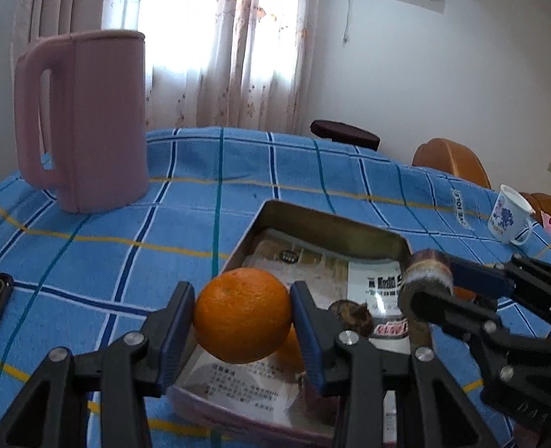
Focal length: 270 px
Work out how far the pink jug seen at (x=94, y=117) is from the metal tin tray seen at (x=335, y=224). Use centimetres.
27.6
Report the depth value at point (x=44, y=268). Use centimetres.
16.5
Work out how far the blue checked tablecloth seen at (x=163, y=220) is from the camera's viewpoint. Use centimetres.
26.9
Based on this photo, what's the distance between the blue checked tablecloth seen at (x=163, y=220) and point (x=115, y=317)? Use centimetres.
13.6
